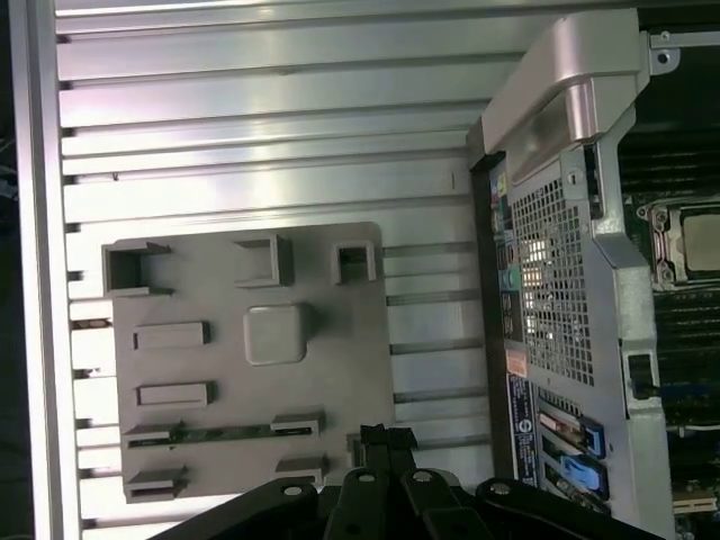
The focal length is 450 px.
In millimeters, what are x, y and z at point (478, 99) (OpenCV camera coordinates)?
(101, -148, 372)

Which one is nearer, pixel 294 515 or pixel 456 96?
pixel 294 515

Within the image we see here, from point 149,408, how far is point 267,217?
0.573 feet

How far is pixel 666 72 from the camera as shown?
20.5cm

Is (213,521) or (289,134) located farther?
(289,134)

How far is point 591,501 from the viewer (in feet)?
0.764

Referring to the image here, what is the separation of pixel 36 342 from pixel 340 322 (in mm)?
246

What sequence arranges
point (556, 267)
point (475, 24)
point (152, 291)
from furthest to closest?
1. point (475, 24)
2. point (152, 291)
3. point (556, 267)

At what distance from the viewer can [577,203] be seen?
22.4cm

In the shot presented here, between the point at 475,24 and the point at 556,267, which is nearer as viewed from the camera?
the point at 556,267

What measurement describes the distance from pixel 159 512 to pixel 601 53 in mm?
426

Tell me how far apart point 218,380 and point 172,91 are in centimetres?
24.1

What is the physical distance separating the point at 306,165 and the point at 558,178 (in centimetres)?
20.1

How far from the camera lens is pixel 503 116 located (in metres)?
0.277

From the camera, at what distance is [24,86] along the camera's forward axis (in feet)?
1.194

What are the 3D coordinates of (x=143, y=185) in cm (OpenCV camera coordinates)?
(-17.7, -7.5, 36.5)

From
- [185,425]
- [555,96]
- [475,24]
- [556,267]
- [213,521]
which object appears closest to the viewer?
[213,521]

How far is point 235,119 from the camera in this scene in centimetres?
36.9

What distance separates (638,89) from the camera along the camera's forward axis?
203 millimetres

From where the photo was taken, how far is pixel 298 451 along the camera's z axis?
0.351 meters

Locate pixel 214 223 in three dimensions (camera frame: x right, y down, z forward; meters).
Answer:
(-0.118, -0.044, 0.365)

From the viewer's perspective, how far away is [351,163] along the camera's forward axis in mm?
369

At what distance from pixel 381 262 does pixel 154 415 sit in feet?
0.711
